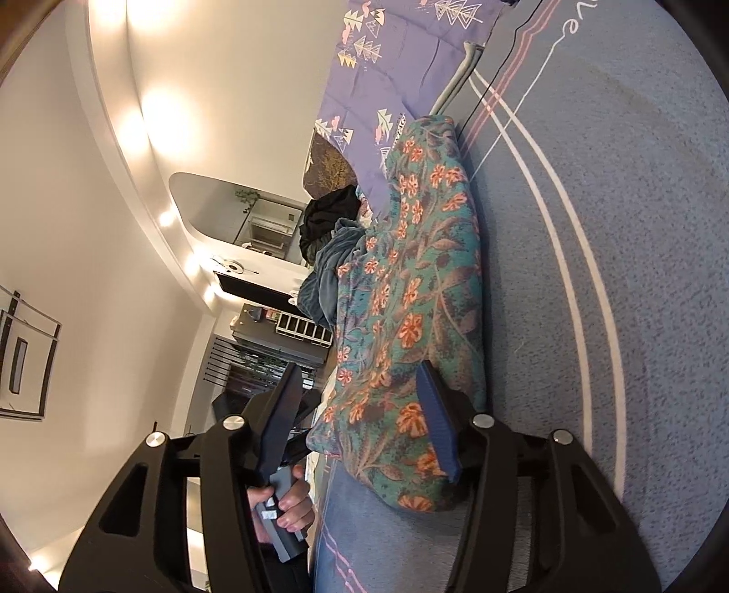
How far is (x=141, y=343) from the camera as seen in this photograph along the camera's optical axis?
2.87m

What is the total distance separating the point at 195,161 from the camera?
5.881 ft

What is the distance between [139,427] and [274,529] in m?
4.57

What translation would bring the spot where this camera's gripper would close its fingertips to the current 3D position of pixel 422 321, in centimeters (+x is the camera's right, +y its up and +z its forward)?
(2.8, 2.5, 0.2)

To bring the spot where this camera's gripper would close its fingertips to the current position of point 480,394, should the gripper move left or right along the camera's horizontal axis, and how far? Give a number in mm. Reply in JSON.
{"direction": "right", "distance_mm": 46}

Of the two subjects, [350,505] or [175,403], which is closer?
[350,505]

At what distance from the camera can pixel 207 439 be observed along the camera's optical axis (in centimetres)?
6.2

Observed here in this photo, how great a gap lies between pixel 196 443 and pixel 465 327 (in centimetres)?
11.2

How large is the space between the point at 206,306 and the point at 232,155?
340.4 centimetres

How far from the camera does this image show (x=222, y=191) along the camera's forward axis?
3358 millimetres

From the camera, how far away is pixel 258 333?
451.4 cm

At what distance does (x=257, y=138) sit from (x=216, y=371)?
4470 mm

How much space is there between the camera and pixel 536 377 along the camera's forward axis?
0.08 m

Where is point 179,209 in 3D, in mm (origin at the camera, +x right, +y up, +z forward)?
(-2027, 975, 2550)

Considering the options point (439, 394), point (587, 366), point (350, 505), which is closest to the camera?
point (587, 366)

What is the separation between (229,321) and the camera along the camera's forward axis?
4.79m

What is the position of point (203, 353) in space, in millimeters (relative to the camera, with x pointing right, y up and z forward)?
(-2936, -1054, 4562)

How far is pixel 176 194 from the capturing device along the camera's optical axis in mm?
2361

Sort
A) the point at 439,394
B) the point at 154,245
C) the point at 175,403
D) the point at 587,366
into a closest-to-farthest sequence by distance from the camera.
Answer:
the point at 587,366, the point at 439,394, the point at 154,245, the point at 175,403

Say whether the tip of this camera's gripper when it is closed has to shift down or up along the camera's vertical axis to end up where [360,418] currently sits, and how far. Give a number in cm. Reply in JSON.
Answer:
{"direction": "down", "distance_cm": 2.0}

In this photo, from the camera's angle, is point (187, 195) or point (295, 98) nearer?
point (295, 98)

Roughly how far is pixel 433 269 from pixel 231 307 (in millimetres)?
5247

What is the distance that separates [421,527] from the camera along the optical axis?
100 mm

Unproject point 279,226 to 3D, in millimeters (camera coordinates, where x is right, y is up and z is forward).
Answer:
(-1282, 1097, 4182)

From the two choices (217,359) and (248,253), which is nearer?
(248,253)

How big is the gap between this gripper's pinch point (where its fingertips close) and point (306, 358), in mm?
4561

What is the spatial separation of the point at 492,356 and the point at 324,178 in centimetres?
155.6
